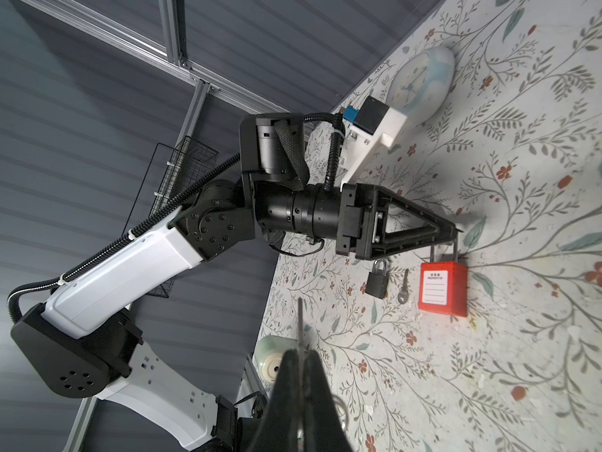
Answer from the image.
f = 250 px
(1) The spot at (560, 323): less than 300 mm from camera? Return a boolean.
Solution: true
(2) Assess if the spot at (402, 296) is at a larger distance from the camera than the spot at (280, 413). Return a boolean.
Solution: true
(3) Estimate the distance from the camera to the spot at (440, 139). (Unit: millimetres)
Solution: It's roughly 319 mm from the lens.
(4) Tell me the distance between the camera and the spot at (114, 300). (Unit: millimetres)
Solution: The depth is 292 mm.
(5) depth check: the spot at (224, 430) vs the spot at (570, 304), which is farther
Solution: The spot at (224, 430) lies farther out.
